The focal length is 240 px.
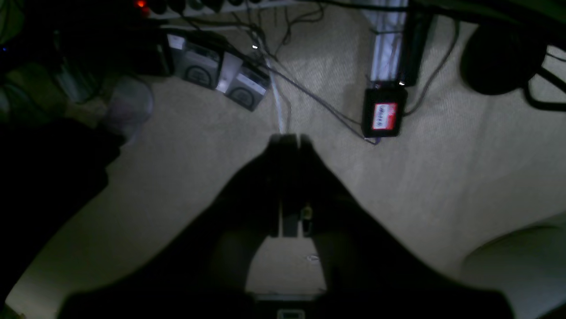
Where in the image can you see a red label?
(384,116)

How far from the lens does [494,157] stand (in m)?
0.356

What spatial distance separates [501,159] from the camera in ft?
1.169

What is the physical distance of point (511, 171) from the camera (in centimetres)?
36.4
